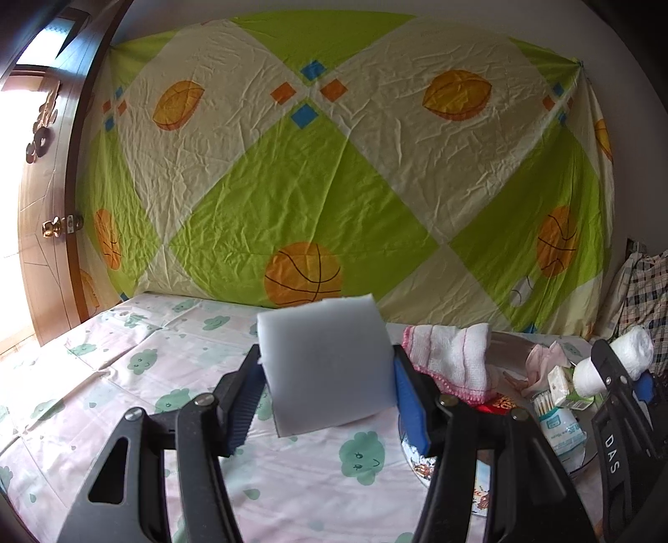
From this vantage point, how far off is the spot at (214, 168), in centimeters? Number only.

41.7

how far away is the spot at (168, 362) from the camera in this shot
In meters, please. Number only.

0.315

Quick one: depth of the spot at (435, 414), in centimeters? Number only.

6.7

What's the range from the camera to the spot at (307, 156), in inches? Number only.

15.5

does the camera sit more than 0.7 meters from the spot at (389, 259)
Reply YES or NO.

NO

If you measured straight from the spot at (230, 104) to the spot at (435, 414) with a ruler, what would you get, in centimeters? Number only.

53.9

